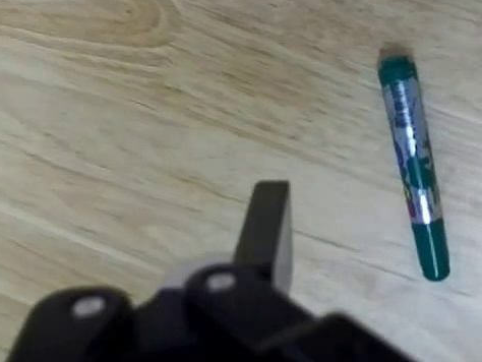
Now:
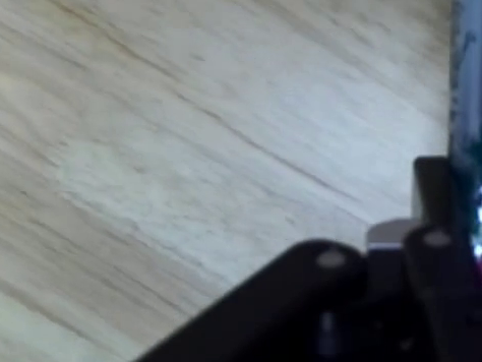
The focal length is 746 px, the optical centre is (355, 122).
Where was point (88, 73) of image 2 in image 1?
[200, 213]
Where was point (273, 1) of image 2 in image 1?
[291, 148]
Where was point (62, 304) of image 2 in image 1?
out of view
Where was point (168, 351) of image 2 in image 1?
on the gripper
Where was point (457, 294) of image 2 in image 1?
on the gripper
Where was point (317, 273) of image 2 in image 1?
on the gripper
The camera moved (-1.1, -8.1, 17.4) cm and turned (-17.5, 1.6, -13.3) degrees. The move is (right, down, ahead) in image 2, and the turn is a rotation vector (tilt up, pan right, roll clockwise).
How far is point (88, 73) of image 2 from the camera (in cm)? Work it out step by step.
Same point in image 1: (200, 213)
Lens distortion: small
With the camera's turn undone = (200, 213) rotated by (17.5, -1.6, 13.3) degrees = (185, -57)
Parallax in y = -57 - 73 = -130 px
Pixels from centre = -57 - 122 = -179 px
Depth = (focal length * move down - pixels from centre * move ahead) / parallax = (746 * (-8.1) - (-179) * 17.4) / (-130) = (-6042.6 - (-3114.6)) / (-130) = -2928 / (-130) = 22.5 cm
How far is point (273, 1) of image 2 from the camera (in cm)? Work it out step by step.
Same point in image 1: (291, 148)
Lens distortion: small
With the camera's turn undone = (291, 148) rotated by (17.5, -1.6, 13.3) degrees = (290, -102)
Parallax in y = -102 - 1 = -103 px
Pixels from centre = -102 - 122 = -224 px
Depth = (focal length * move down - pixels from centre * move ahead) / parallax = (746 * (-8.1) - (-224) * 17.4) / (-103) = (-6042.6 - (-3897.6)) / (-103) = -2145 / (-103) = 20.8 cm
